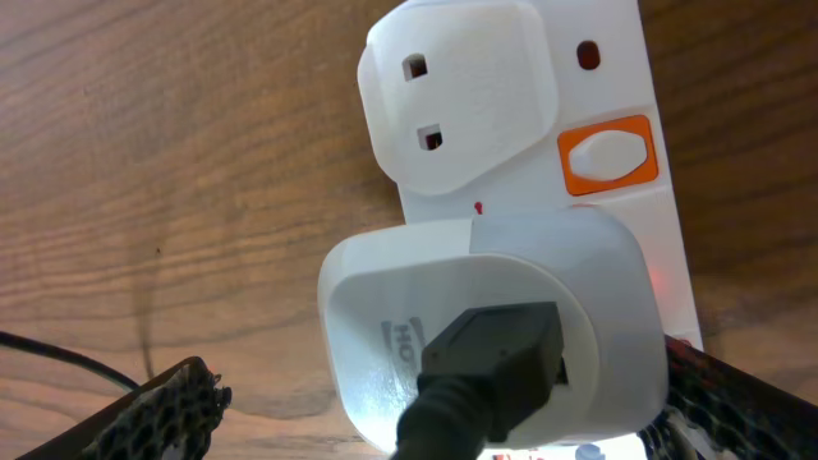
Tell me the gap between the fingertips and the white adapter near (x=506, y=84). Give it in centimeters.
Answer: Roughly 7.2 cm.
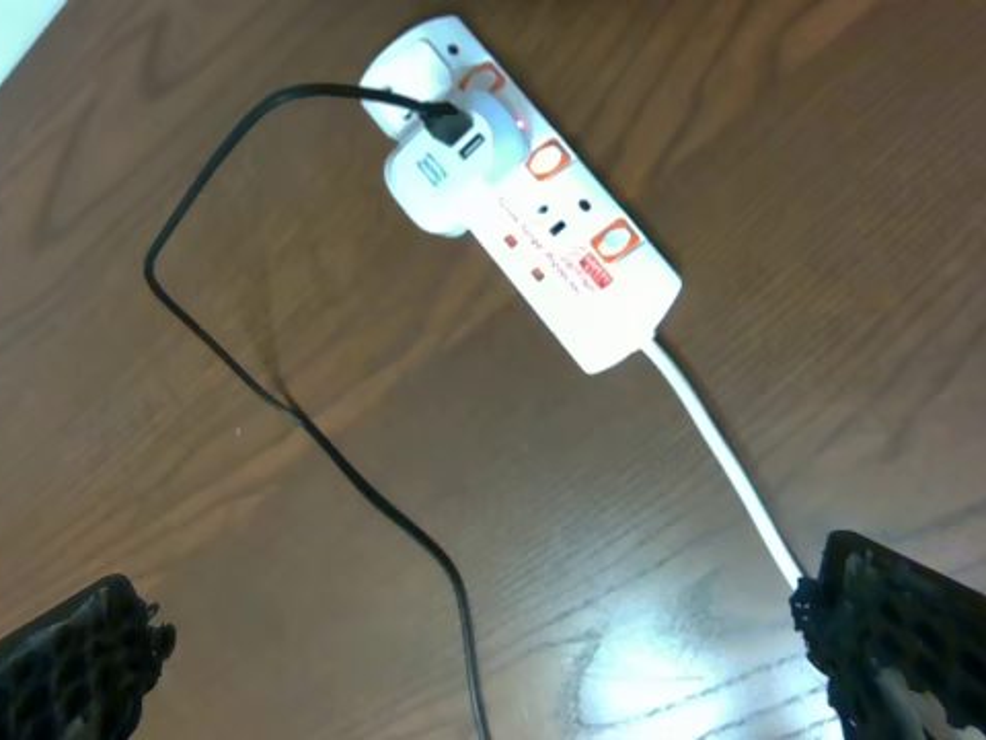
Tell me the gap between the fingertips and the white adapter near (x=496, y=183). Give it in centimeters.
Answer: Roughly 25.5 cm.
